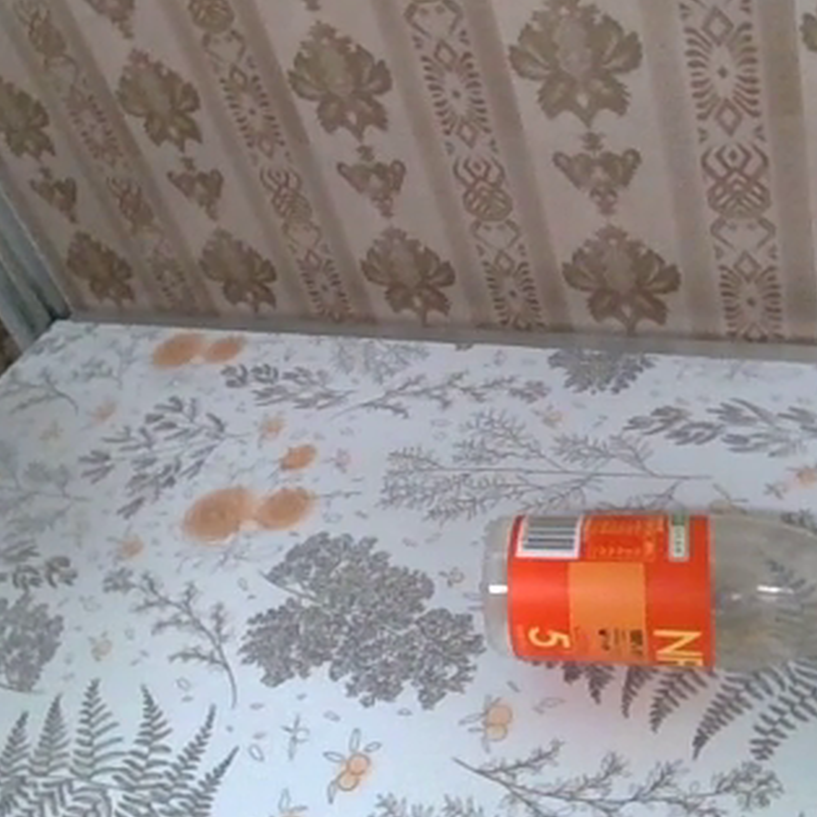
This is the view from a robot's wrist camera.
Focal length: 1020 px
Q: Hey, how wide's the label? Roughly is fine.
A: 74 mm
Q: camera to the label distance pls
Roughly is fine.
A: 380 mm
